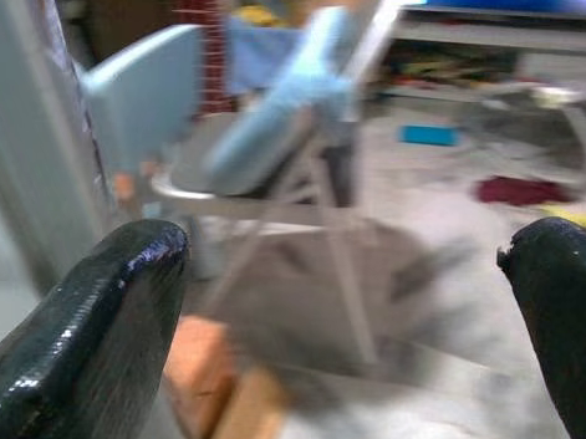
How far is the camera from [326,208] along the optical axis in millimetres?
874

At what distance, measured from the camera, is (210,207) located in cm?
91.2

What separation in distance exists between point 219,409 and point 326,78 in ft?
2.056

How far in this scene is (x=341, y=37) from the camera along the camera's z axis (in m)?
0.912

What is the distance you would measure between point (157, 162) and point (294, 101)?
1.232ft

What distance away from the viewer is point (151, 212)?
0.991 meters

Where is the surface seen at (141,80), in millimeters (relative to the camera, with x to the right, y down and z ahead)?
(-264, -243, 880)

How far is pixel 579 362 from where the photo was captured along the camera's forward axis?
75mm

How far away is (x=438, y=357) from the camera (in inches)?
42.96

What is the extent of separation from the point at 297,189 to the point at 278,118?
153 millimetres

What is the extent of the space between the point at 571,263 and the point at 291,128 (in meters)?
0.694

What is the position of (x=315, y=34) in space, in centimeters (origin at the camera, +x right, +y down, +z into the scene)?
(4.0, -33.0, 88.8)

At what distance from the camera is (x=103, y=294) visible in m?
0.070

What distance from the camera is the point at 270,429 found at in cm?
96.4

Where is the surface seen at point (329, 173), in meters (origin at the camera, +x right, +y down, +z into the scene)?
(0.068, -0.086, 0.942)

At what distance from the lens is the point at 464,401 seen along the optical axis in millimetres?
1001

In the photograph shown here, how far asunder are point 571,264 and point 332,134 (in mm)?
712

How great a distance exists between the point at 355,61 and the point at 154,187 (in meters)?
0.459
